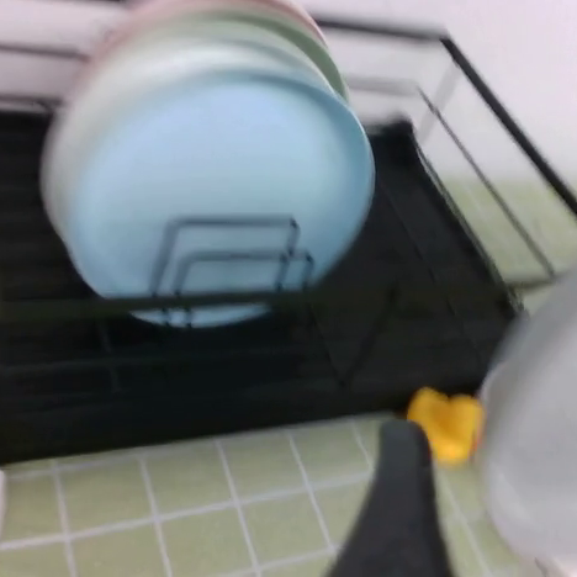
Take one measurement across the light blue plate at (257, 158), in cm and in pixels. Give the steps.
Actual span ~ 19.0 cm
Edges: (76, 189), (372, 174)
Span in pixels = sqrt((372 - 76)**2 + (189 - 174)**2) = 296 px
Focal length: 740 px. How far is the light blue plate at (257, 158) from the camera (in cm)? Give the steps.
Distance = focal length * actual span / span in pixels = 740 * 19.0 / 296 = 47.5 cm
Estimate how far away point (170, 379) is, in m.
0.459
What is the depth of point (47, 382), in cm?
42.3
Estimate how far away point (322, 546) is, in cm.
44.5
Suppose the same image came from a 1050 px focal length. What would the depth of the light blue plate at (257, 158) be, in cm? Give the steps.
Distance = focal length * actual span / span in pixels = 1050 * 19.0 / 296 = 67.4 cm
